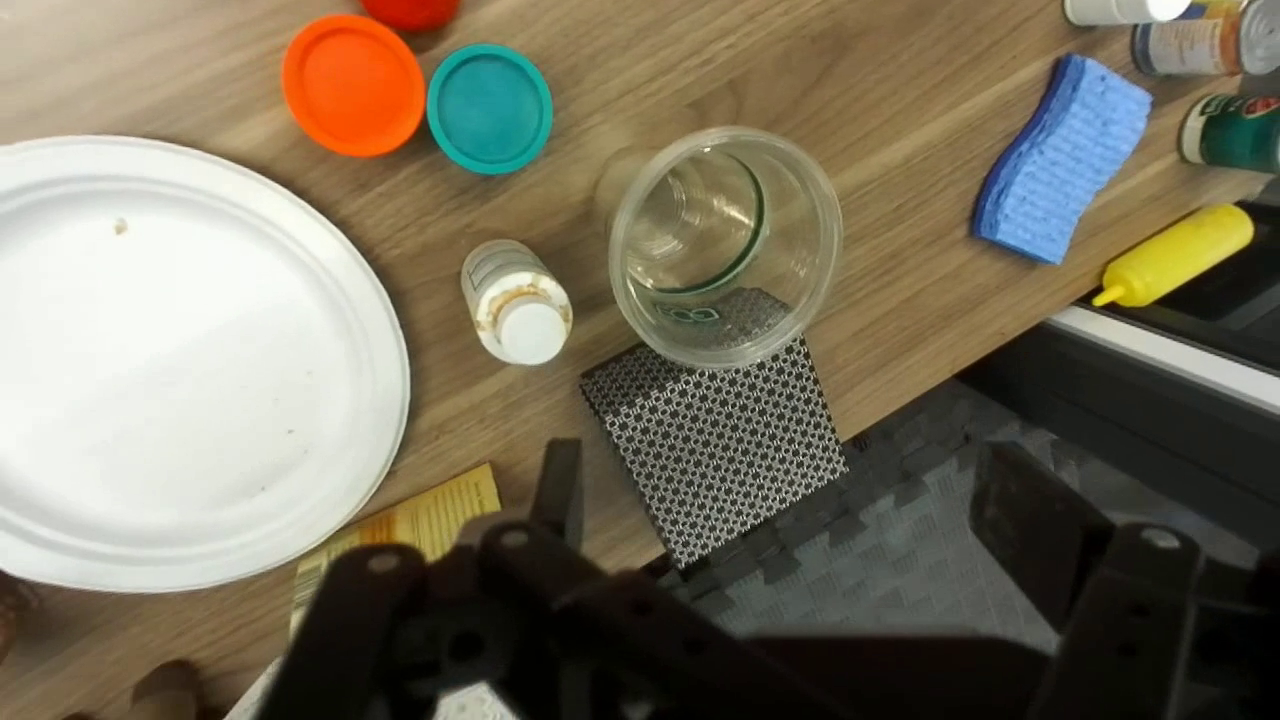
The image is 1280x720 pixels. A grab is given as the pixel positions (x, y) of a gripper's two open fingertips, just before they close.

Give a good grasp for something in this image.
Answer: [[688, 261], [705, 388]]

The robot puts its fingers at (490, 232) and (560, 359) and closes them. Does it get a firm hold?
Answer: Yes

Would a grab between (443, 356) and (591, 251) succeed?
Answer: No

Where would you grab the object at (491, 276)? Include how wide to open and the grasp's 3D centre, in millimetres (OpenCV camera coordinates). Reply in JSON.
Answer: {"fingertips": [[465, 235], [561, 367]], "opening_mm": 74, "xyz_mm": [-56, -26, 320]}

